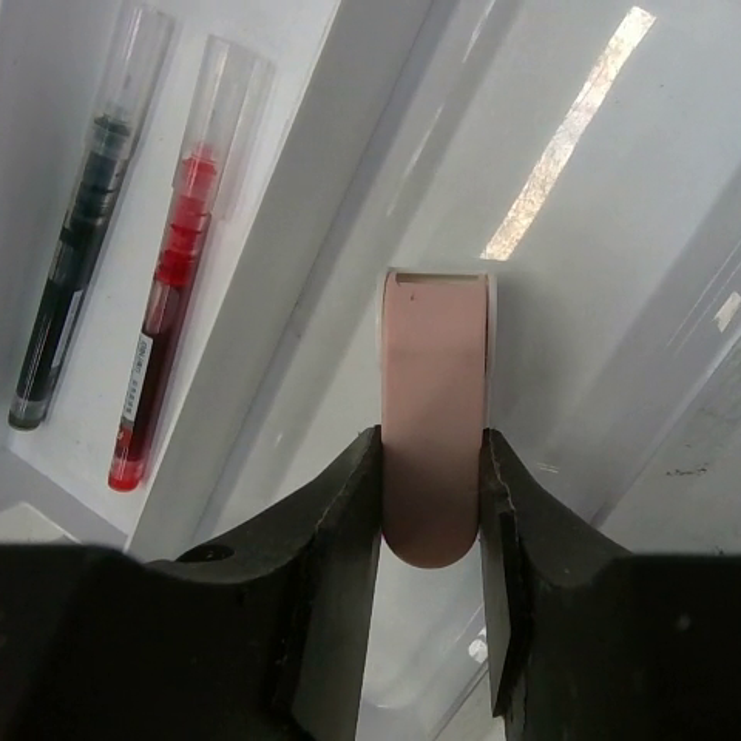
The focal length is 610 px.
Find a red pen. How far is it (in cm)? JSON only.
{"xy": [224, 88], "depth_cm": 15.6}
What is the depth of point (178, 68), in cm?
15.8
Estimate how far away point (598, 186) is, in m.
0.142
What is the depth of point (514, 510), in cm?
9.7
